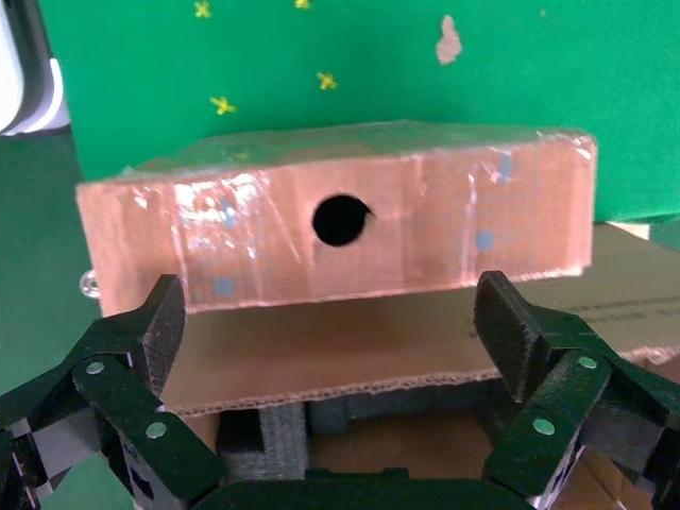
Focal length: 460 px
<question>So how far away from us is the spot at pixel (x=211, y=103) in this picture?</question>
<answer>35.6 centimetres</answer>
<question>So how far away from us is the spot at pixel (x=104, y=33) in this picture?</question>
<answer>33.4 centimetres</answer>
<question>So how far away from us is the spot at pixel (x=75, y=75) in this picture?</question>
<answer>34.3 centimetres</answer>
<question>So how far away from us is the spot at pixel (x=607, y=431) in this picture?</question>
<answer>10.3 centimetres</answer>
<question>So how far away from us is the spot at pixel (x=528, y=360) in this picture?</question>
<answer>12.0 centimetres</answer>
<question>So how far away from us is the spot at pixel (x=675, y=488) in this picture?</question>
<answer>9.1 centimetres</answer>
